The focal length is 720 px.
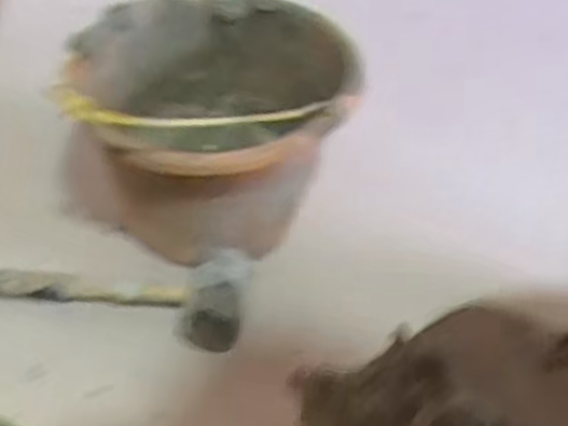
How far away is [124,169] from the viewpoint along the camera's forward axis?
59.7cm

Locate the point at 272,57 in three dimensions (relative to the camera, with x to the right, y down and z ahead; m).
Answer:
(-0.013, -0.167, 0.775)

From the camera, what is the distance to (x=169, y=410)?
2.017 ft

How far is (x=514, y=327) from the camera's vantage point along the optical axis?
403 millimetres

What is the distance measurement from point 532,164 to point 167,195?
101.0 cm

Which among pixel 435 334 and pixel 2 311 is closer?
pixel 435 334

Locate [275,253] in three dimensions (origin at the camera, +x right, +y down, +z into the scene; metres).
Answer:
(-0.009, 0.041, 0.728)

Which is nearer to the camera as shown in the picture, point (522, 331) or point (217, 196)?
point (522, 331)

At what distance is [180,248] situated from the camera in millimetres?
703

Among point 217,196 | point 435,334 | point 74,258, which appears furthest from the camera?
point 74,258

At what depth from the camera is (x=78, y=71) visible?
0.676 meters

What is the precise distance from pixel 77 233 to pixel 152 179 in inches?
6.26

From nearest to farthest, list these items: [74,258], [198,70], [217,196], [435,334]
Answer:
[435,334], [217,196], [74,258], [198,70]

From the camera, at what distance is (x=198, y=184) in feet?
1.942

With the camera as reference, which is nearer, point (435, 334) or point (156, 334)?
point (435, 334)

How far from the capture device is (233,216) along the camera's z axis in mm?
648

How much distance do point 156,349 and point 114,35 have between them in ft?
0.961

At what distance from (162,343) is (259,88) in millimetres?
315

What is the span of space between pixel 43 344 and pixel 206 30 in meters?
0.360

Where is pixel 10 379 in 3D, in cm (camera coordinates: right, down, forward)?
(-24.3, 14.8, 61.7)

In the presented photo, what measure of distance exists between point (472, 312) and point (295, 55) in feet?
1.444

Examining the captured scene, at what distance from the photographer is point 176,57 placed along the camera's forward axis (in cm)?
77.8

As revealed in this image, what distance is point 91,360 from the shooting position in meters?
0.644
